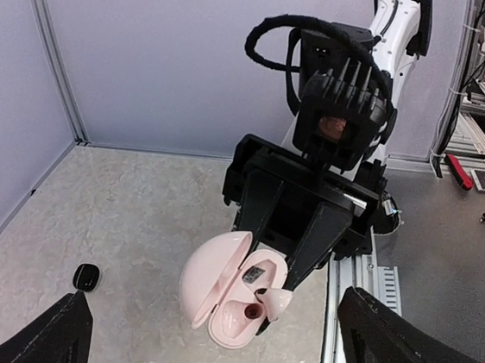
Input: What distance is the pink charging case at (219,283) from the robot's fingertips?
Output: 0.020 m
